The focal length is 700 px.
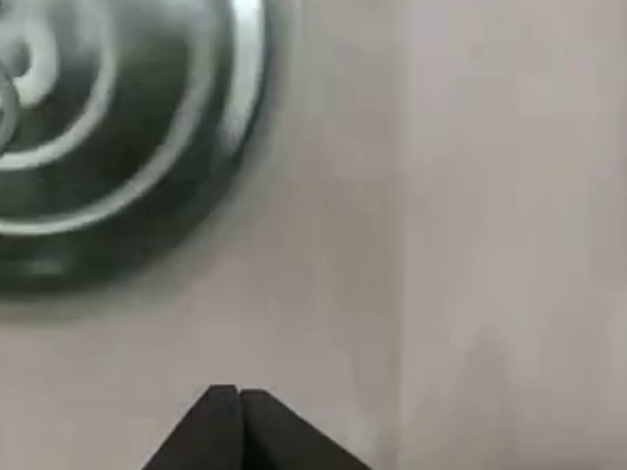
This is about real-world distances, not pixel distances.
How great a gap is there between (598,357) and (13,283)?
5.07 inches

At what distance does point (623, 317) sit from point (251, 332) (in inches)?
3.21

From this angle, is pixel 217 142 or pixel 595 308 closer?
pixel 217 142

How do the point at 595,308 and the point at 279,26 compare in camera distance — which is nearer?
the point at 279,26

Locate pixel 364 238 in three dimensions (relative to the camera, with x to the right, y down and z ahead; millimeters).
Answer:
(10, 1, 149)

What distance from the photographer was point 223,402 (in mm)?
94

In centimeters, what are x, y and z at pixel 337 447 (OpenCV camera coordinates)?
(0.3, 2.5, 8.2)

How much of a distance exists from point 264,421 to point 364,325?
0.220 feet

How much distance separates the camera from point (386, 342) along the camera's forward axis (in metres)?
0.15

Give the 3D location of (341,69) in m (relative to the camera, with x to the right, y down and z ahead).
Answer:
(0.005, -0.032, 0.142)

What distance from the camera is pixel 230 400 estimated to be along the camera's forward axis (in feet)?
0.31

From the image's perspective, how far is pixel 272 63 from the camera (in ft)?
0.46

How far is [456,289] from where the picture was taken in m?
0.15

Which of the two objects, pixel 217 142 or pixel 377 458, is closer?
pixel 217 142

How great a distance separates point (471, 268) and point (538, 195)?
20 millimetres

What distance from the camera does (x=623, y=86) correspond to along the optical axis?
0.15 meters

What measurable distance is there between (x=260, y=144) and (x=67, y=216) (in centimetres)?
4.2

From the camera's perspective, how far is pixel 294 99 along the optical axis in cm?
14.1

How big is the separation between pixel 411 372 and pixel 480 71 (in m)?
0.06

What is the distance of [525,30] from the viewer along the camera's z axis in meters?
0.15

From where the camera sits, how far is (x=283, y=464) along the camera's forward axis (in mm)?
77
